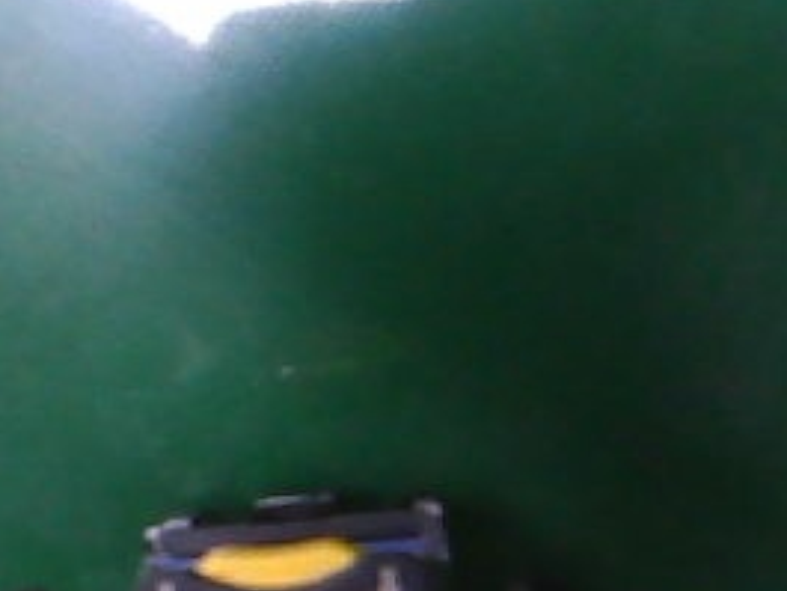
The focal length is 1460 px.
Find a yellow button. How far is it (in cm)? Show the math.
Position in the image: (286, 562)
Opposite edges: (200, 573), (354, 559)
Size in the image = sqrt((354 - 200)^2 + (573 - 559)^2) = 155 px
Real size ≈ 1.3 cm
Depth = focal length * real size / size in the image = 1460 * 1.3 / 155 = 12.2 cm
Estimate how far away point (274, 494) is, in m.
0.163
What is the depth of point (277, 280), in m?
0.160
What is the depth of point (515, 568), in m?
0.162
